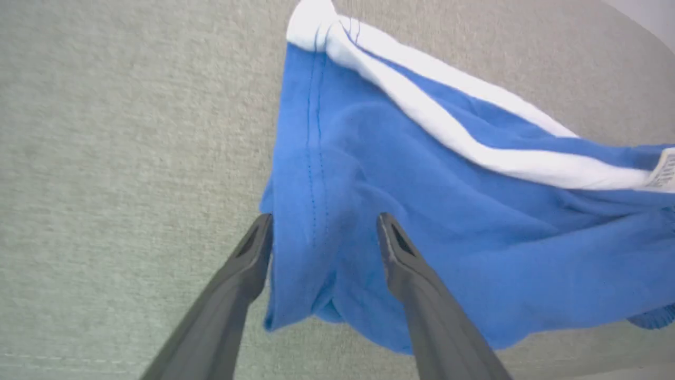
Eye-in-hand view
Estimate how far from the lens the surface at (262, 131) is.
around 0.131 m
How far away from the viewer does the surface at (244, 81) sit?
around 0.132 m
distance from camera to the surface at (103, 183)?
around 0.112 m
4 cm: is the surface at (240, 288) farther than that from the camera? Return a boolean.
true
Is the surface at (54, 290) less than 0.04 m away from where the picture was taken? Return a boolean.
false
